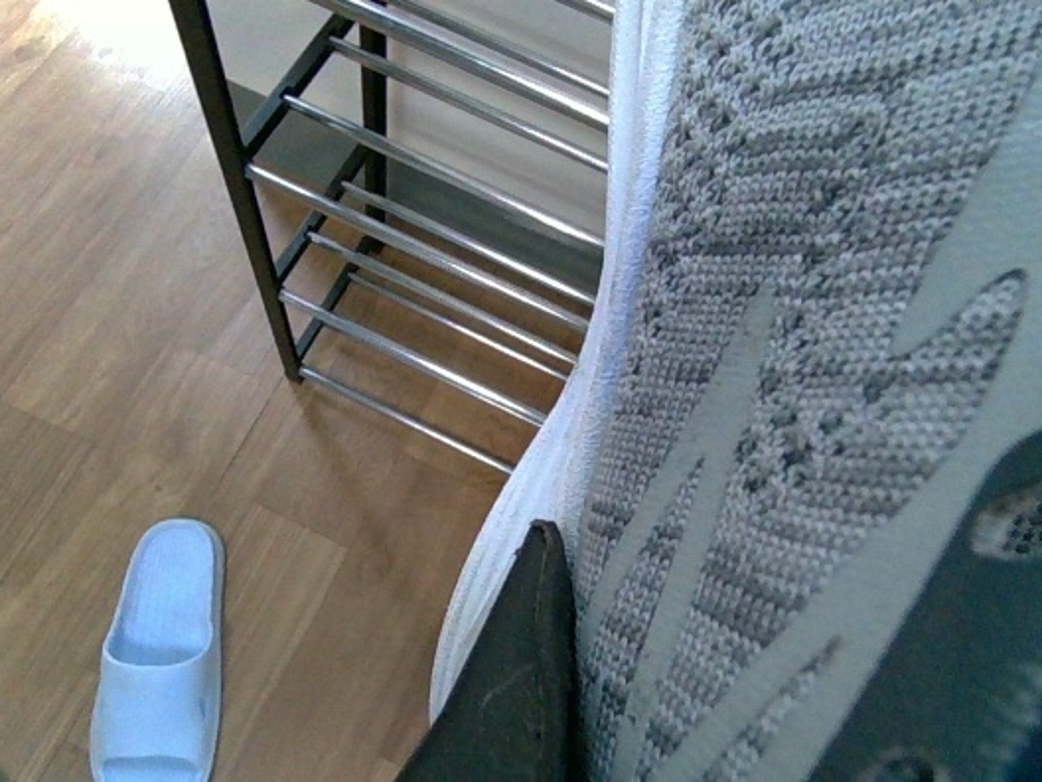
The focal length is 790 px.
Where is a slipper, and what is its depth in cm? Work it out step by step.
Location: (156, 707)
Endpoints: (101, 664), (221, 676)
Span in pixels = √((221 − 101)² + (676 − 664)²) = 121 px
Actual span ≈ 8.7 cm
Distance = focal length × actual span ÷ span in pixels = 790 × 8.7 ÷ 121 = 56.8 cm
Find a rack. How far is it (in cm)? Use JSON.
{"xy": [364, 273], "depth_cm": 77.7}
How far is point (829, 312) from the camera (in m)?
0.067
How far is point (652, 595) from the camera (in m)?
0.072
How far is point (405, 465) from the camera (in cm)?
70.7
